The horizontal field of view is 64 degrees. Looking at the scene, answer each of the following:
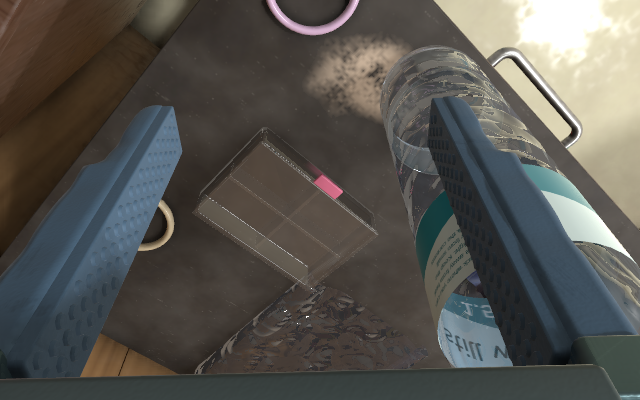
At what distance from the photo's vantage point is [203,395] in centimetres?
6.1

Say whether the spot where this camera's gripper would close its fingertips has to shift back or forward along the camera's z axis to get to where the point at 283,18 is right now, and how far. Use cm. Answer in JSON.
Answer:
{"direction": "forward", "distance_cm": 19.4}

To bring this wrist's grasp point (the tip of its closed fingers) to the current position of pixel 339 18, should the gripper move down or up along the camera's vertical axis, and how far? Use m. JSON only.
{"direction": "up", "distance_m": 0.104}

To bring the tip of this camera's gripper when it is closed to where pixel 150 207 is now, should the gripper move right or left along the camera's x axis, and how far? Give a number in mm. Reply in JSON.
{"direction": "left", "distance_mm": 40}

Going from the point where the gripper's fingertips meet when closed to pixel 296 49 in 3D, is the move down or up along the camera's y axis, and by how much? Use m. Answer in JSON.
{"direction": "up", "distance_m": 0.087}

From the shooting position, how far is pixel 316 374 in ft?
0.21

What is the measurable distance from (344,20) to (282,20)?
0.143ft

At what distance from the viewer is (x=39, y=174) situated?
0.63 m

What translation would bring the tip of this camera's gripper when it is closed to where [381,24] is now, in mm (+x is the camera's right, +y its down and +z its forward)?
(50, -103, 204)

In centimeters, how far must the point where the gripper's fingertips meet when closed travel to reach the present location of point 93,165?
6.6

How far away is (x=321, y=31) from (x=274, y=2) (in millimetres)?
38

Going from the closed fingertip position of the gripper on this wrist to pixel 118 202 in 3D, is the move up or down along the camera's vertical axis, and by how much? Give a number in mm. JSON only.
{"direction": "down", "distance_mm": 25}

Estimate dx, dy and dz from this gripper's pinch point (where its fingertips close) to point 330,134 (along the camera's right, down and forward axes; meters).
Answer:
(0.014, -0.029, 0.253)

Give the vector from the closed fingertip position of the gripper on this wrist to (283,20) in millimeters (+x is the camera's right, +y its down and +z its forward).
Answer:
(-20, -102, 194)

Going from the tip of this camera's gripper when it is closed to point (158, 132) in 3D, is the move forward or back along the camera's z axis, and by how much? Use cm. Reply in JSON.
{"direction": "back", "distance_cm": 2.0}

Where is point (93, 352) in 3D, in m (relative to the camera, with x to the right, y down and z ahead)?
(-0.234, 0.158, 0.530)

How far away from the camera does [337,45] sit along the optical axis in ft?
1.24

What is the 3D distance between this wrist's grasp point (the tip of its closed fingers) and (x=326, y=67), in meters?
0.23

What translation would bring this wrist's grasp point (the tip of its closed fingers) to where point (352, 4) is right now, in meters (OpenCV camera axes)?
(0.028, -0.111, 0.189)
